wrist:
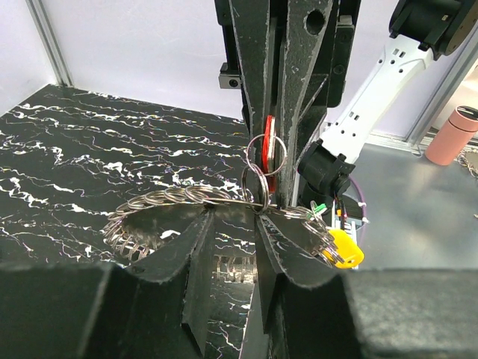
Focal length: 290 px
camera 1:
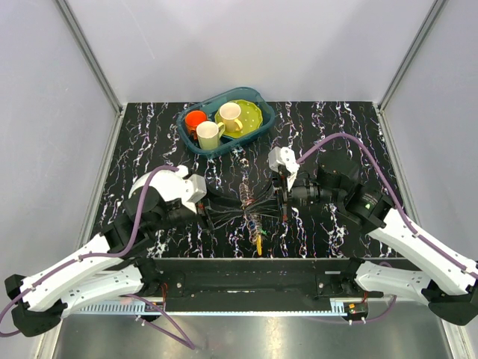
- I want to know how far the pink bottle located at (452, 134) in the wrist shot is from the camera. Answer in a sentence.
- I'd estimate 66.2 cm.
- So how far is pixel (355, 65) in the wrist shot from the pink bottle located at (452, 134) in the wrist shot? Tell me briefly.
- ~27.3 cm
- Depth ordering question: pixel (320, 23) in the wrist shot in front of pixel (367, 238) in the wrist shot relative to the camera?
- yes
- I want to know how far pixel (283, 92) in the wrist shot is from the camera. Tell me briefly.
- Looks like 12.6 cm.
